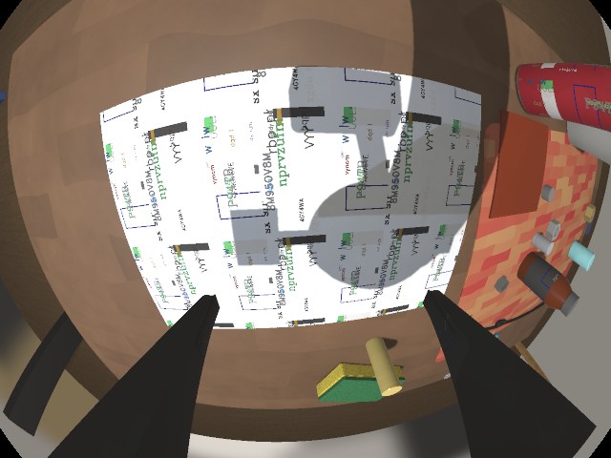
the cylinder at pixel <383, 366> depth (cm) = 18.8
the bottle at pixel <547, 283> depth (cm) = 15.9
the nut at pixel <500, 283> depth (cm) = 20.4
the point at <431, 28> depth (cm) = 9.9
